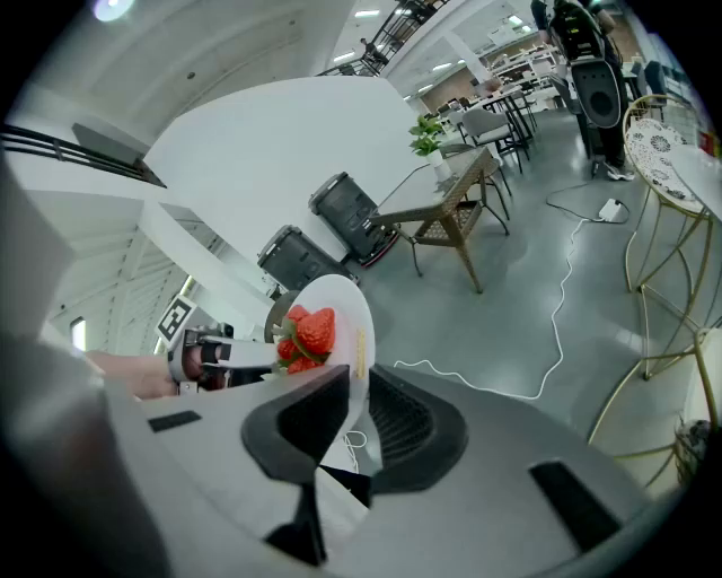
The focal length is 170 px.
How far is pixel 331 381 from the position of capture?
86mm

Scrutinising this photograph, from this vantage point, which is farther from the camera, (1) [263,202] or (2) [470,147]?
(1) [263,202]

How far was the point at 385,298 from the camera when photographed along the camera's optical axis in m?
1.53

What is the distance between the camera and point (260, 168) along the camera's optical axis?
69.91 inches

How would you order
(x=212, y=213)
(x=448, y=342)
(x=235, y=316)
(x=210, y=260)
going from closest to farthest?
(x=448, y=342)
(x=210, y=260)
(x=212, y=213)
(x=235, y=316)

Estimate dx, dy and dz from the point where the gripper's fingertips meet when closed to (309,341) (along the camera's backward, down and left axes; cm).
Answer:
(-2.7, -0.7, 3.5)

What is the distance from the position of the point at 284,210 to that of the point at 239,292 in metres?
1.24

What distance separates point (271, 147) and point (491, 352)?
298.9cm

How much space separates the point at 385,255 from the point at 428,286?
862 mm

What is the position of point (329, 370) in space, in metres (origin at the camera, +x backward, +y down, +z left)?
(-0.095, 0.051, 0.018)

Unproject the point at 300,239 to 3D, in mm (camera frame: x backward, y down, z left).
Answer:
(-1714, -489, 635)

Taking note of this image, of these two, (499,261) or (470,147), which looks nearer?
(499,261)

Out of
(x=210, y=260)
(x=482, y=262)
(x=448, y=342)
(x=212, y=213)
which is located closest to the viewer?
(x=448, y=342)

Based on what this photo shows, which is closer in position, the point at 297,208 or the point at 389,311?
the point at 389,311

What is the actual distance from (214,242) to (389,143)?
401.5cm

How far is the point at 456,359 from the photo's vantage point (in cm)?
80.0

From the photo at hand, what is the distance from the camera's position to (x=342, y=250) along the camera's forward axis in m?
2.44

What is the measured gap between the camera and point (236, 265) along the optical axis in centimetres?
320.6

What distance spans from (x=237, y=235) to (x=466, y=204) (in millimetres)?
2626

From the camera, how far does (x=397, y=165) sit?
7.238ft

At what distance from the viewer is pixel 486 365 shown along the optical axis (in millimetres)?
671

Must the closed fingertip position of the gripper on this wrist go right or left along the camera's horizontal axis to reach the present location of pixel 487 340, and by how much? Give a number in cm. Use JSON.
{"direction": "right", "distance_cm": 66.3}

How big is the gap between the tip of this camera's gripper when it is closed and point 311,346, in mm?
43

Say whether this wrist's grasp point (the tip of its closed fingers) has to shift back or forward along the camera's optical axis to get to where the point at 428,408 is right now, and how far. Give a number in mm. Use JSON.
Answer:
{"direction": "back", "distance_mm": 50}

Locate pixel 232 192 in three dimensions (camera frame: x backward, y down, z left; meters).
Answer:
(-1.783, -1.246, 1.698)

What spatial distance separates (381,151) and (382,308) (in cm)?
223.6

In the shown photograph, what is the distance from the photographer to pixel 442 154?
1206 mm
